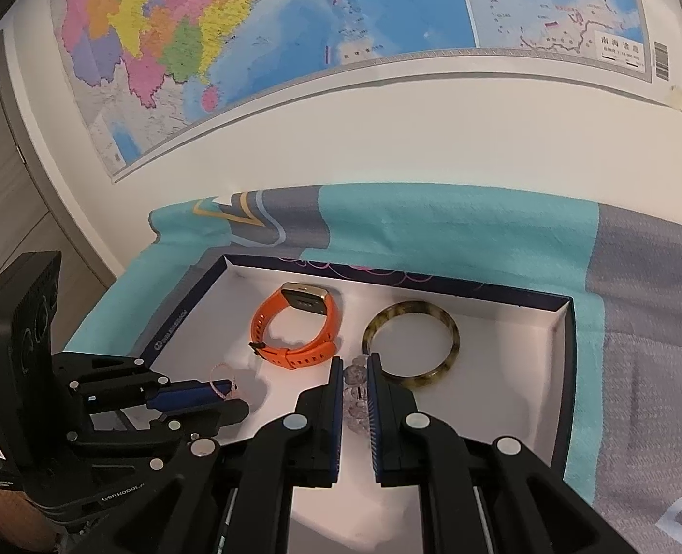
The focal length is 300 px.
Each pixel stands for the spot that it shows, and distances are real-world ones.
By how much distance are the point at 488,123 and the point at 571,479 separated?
0.23 meters

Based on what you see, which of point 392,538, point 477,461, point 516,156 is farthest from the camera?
point 516,156

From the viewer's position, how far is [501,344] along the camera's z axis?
160 millimetres

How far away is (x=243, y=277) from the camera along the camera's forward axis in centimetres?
28.7

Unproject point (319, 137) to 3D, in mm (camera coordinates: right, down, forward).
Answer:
(-21, -132, 259)

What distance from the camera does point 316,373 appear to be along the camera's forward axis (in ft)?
0.61

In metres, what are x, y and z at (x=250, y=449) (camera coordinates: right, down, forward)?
(-0.022, 0.041, 0.060)

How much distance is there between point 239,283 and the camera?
28.5 cm

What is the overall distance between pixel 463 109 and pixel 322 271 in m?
0.17

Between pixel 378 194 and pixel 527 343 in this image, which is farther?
pixel 378 194

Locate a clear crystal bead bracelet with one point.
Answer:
[357,395]

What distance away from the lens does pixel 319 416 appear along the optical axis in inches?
3.06

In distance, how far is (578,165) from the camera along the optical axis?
0.16 m

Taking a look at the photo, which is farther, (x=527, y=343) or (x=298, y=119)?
(x=298, y=119)

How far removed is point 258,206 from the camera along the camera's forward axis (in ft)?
1.10

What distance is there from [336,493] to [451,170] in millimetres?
243

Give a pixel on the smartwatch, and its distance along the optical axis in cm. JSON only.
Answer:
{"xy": [298, 324], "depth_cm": 22.3}

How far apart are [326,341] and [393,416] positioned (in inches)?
4.50

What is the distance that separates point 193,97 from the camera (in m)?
0.28
